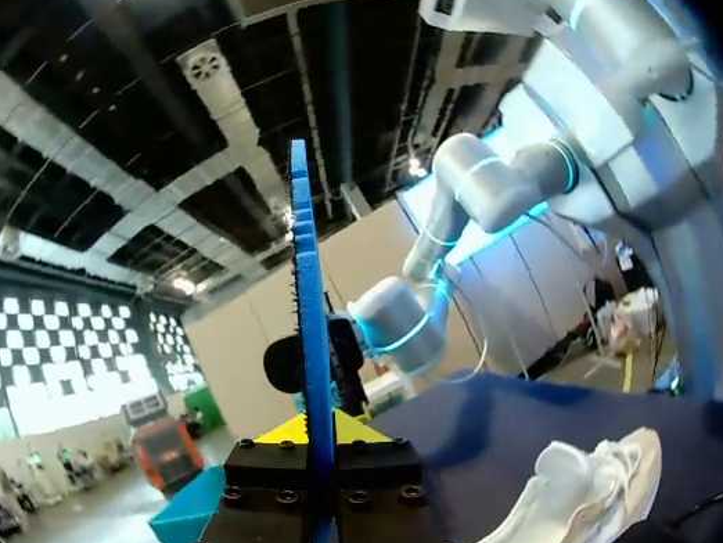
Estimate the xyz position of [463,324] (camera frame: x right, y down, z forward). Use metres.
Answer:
(0.809, 0.403, 2.189)

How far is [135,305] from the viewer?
21.405 ft

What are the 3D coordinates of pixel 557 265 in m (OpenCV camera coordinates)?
(1.822, -0.102, 2.275)

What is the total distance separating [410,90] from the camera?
17.551 feet

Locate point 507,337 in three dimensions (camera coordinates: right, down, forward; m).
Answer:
(1.234, 0.514, 2.190)

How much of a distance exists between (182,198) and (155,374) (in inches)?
190.82

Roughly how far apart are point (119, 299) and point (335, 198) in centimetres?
675.3

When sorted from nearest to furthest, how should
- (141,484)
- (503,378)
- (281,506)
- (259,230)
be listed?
(281,506), (503,378), (141,484), (259,230)

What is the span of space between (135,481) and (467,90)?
36.199 feet

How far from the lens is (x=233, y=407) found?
239.8 centimetres

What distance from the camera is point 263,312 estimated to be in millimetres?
2501

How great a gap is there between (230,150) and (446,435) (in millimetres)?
5415

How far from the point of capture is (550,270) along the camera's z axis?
227.4cm

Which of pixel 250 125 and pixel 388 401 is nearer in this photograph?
pixel 388 401

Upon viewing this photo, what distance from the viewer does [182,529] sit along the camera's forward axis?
31.1cm

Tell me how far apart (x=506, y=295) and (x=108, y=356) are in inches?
320.08

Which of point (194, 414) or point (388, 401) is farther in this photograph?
point (194, 414)

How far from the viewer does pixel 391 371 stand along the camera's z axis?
6.685 ft

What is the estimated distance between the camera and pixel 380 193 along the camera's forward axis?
806.5cm

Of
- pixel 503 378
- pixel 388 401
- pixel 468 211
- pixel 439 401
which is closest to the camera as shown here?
pixel 468 211

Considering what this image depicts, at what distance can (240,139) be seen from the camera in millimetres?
4548

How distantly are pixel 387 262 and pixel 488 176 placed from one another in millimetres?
1916

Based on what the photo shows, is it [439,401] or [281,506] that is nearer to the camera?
[281,506]
